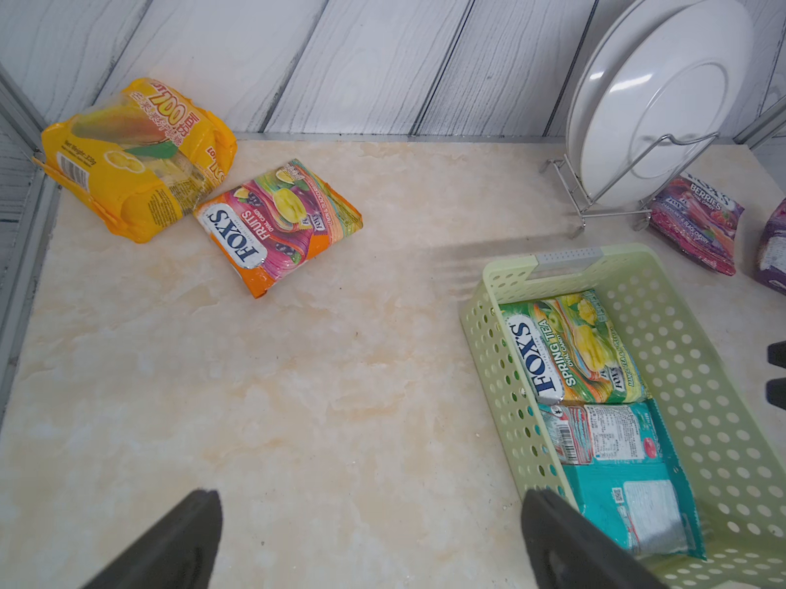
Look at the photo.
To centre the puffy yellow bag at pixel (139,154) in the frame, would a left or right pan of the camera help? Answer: left
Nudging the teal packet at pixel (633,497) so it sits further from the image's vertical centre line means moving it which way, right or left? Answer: right
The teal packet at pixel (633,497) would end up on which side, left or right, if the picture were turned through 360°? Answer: right
